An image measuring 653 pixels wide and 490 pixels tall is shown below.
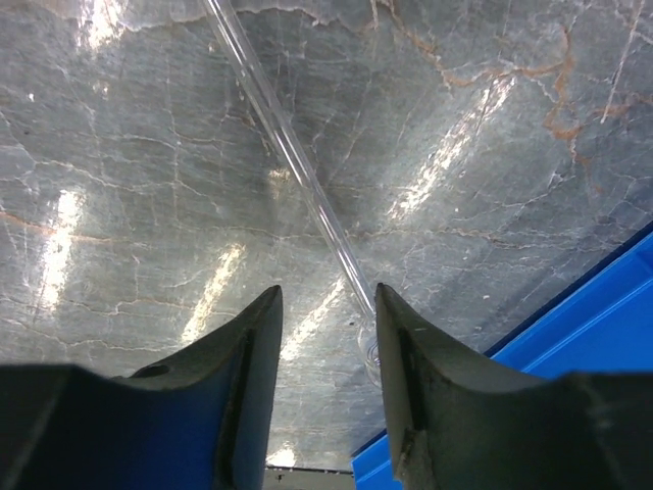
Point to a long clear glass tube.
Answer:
[291, 153]

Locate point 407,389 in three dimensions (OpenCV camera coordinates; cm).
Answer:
(1.5, 2.9, 8.0)

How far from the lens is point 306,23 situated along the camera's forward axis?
10.6cm

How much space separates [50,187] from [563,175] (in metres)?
0.181

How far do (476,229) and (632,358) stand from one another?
88mm

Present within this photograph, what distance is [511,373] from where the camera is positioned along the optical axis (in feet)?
0.234

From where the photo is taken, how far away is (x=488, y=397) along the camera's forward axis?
4.5 cm

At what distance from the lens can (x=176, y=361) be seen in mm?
82

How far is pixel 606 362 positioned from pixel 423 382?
0.501 feet

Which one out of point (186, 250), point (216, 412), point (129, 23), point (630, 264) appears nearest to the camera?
point (216, 412)

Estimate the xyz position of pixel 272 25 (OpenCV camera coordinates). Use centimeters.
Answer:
(-1.6, -5.8, 10.5)

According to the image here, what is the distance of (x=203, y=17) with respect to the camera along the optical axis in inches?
4.00

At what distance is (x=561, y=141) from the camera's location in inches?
5.58

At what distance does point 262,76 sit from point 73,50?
0.159 feet

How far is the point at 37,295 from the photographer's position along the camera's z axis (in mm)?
157

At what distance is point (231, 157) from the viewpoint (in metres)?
0.129

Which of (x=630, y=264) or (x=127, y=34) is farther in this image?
(x=630, y=264)

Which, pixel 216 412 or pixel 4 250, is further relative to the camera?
pixel 4 250
